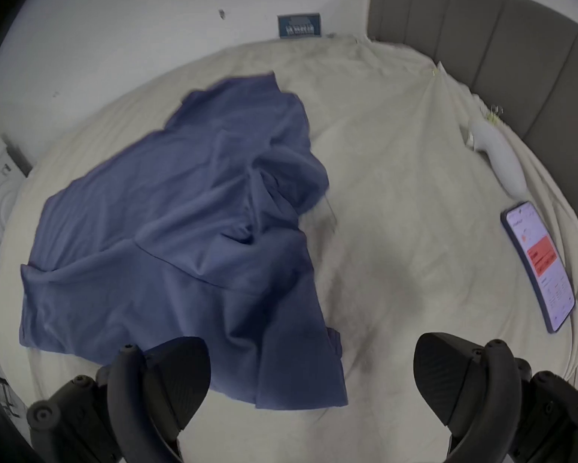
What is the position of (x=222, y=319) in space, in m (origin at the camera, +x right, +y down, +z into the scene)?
(-0.063, 0.080, 0.181)

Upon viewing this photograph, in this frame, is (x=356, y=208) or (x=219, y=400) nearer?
(x=219, y=400)

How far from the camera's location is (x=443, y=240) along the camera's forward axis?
16.2 cm

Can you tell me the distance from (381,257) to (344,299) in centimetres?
4.7

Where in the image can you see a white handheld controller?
[500,162]

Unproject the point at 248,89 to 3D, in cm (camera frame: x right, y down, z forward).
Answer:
(-7.2, -22.7, 29.3)

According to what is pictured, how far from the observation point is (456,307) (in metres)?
0.133

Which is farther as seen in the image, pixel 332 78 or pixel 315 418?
pixel 332 78

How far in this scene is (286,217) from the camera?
0.585ft

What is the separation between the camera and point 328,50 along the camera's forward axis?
438 millimetres

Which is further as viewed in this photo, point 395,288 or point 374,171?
point 374,171

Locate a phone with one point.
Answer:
(539, 265)

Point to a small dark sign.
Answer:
[299,26]

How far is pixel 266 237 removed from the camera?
0.592ft

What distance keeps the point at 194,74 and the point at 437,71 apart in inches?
25.25

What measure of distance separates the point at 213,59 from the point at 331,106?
1.960 ft

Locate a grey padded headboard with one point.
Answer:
(539, 83)

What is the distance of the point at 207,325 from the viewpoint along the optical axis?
0.180 meters

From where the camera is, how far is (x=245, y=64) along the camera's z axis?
1.440ft

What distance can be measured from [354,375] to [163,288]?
0.580ft

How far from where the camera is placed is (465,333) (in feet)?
0.398
